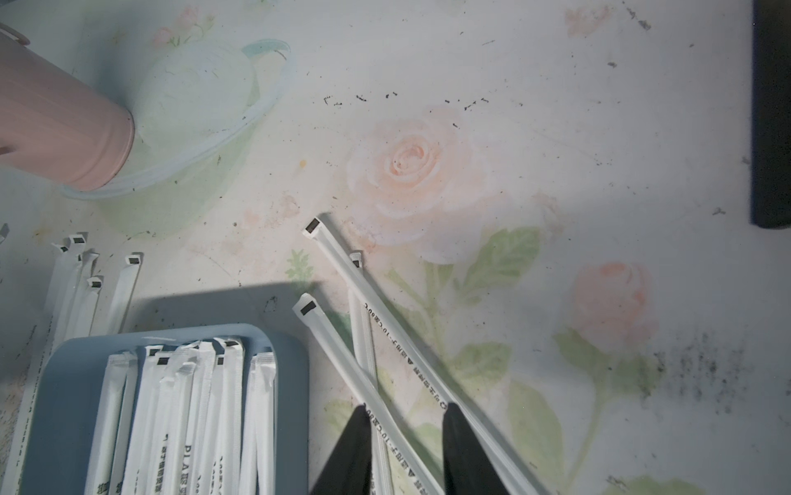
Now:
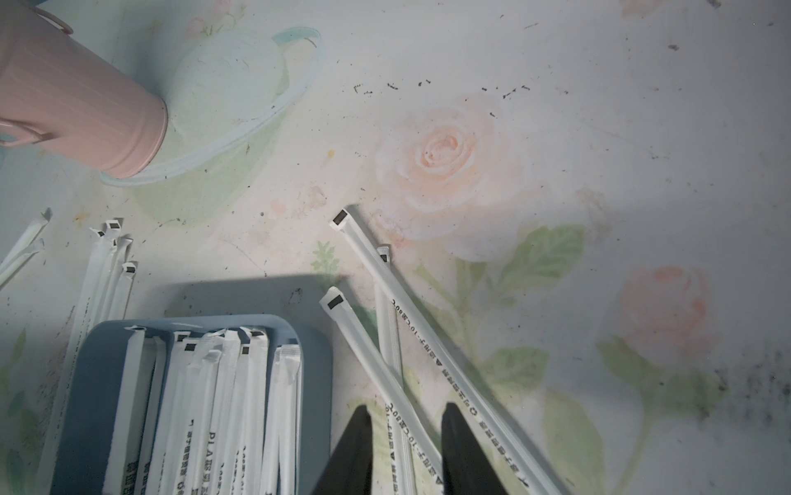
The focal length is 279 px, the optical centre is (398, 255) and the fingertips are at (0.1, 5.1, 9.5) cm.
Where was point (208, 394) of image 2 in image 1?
[183, 407]
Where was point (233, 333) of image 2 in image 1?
[208, 344]
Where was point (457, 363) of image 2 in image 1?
[428, 361]
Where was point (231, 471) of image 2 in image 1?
[208, 483]
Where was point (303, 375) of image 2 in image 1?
[279, 382]
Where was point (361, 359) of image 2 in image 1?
[334, 362]
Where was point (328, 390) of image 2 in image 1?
[304, 395]
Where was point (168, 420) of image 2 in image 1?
[141, 436]
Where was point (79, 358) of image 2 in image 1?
[42, 379]
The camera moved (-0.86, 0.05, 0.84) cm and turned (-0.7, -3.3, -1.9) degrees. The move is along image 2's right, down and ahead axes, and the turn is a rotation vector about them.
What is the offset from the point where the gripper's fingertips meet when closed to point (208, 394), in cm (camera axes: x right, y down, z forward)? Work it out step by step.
Match in image 1: (183, 407)
Lens distortion: small
Corrected for the turn = (183, 407) rotated by (0.7, 3.3, 1.9) degrees = (204, 390)
Parallax in x = 204 - 208 = -4 px, too small to triangulate
Estimated depth ≈ 19.9 cm
Right of the camera ≈ -13.7 cm
Down from the camera ≈ 9.3 cm
From the fingertips = (right, down, depth) - fingertips = (-13.7, 9.3, 19.9) - (0.1, 5.1, 9.5) = (-13.8, 4.2, 10.4) cm
Between the fingers? no
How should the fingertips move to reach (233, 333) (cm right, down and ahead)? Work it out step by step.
Match in image 1: (208, 344)
Lens distortion: small
Corrected for the turn = (208, 344) rotated by (0.7, 3.3, 1.9) degrees = (229, 331)
Parallax in x = 229 - 233 = -4 px, too small to triangulate
Estimated depth ≈ 20.4 cm
Right of the camera ≈ -12.1 cm
Down from the camera ≈ 5.3 cm
From the fingertips = (right, down, depth) - fingertips = (-12.1, 5.3, 20.4) - (0.1, 5.1, 9.5) = (-12.2, 0.2, 10.9) cm
Between the fingers? no
